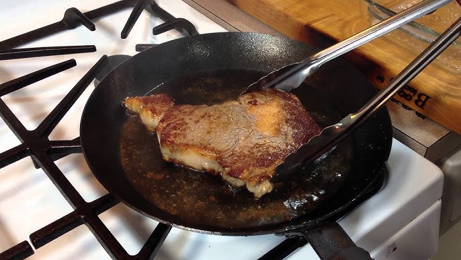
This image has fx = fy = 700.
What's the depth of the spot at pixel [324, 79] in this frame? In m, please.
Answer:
It's about 0.749 m away.
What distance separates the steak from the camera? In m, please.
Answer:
0.666 m, roughly.
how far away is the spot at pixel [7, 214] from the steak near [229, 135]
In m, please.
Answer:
~0.218 m
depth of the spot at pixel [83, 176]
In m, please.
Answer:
Depth: 0.667 m.
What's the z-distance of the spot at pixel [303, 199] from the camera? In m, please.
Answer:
The depth is 0.623 m.
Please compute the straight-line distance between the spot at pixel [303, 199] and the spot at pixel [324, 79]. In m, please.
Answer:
About 0.175 m, straight-line.
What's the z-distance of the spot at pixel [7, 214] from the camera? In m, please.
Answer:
0.635 m.
